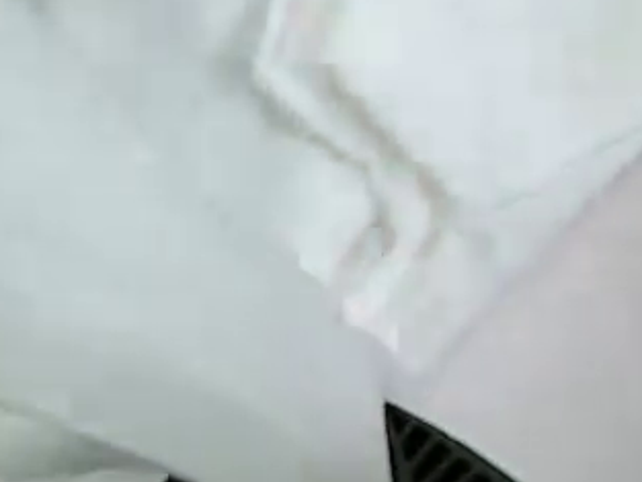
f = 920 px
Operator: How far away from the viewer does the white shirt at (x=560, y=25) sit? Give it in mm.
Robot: It's about 191 mm away.
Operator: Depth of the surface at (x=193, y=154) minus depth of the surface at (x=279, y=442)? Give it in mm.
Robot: 71 mm, approximately.
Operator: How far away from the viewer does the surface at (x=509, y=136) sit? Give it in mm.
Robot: Estimated at 201 mm.
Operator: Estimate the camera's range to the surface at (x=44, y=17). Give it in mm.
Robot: The depth is 199 mm.
